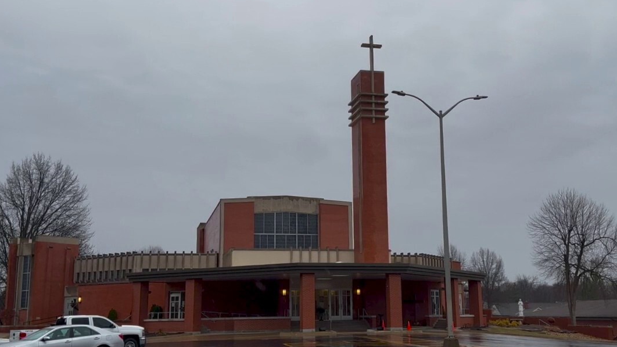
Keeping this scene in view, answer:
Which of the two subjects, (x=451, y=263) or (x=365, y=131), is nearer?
(x=365, y=131)

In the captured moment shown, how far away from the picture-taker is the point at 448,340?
22.2m

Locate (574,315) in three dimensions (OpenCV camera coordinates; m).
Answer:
(23.66, 12.62, 56.19)

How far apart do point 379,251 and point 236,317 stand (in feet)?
34.6

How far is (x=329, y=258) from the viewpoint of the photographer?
44249 millimetres

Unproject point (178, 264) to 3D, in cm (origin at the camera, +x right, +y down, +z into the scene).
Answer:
(-991, 692, 4834)

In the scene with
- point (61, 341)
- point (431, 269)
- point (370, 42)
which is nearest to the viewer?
point (61, 341)

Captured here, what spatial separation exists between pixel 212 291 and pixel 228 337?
9.02 meters

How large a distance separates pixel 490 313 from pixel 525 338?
25844 mm

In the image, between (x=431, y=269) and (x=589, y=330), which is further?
(x=589, y=330)

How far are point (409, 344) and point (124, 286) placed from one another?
2723cm

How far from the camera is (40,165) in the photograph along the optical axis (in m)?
56.6

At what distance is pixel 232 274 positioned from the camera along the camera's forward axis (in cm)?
3821

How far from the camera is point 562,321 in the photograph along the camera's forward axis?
54.9 metres

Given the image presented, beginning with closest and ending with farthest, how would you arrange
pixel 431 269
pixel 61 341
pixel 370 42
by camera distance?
pixel 61 341 < pixel 431 269 < pixel 370 42

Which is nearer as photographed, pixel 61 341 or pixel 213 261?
pixel 61 341

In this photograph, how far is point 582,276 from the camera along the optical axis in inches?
2221

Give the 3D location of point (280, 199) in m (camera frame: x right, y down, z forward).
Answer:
(-2.17, 2.01, 49.86)

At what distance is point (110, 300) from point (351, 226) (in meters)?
19.4

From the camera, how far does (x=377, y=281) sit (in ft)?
139

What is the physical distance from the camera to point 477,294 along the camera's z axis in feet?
148

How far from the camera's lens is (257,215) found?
49.4 m

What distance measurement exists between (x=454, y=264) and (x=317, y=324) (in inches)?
715
